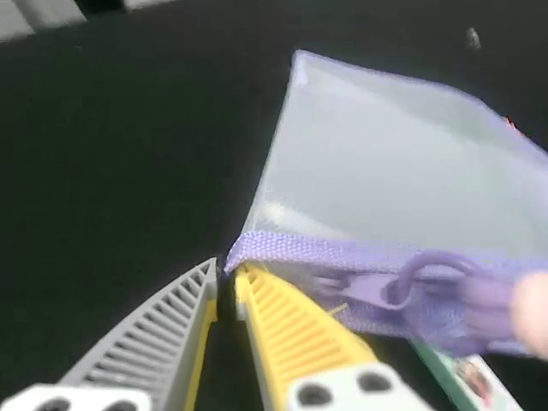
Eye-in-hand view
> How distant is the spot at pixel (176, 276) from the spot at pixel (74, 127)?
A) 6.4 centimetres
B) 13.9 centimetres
B)
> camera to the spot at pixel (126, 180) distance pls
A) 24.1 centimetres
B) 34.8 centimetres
A)
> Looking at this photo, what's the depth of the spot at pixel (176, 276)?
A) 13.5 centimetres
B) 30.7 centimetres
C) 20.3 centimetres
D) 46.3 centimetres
C)
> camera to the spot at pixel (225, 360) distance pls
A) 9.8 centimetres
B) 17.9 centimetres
B)
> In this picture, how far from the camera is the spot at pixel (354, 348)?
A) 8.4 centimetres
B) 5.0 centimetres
A)
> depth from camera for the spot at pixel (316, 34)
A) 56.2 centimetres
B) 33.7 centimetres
B)
